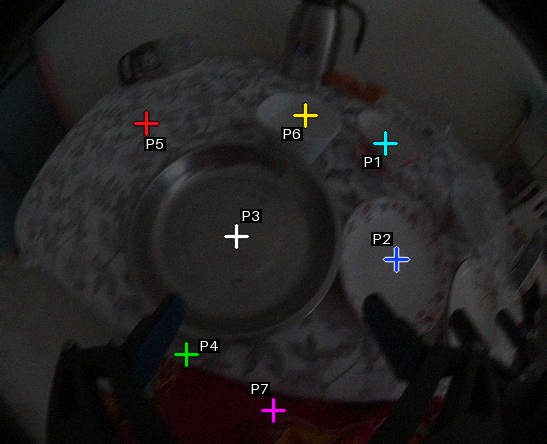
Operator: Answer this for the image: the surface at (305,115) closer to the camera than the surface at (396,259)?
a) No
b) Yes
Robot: a)
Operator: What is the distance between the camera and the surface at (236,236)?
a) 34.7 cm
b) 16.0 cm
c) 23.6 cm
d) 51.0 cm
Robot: c)
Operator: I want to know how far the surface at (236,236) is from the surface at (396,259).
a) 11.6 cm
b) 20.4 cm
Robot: b)
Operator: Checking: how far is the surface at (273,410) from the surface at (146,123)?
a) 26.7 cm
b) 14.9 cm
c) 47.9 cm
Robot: c)
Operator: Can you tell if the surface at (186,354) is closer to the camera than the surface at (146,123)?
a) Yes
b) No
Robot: a)
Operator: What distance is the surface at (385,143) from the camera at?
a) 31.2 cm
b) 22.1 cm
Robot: a)
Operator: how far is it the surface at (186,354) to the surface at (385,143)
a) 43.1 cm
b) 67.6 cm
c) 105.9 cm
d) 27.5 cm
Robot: a)
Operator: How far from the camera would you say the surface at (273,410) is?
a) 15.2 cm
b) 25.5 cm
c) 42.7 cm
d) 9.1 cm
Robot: a)
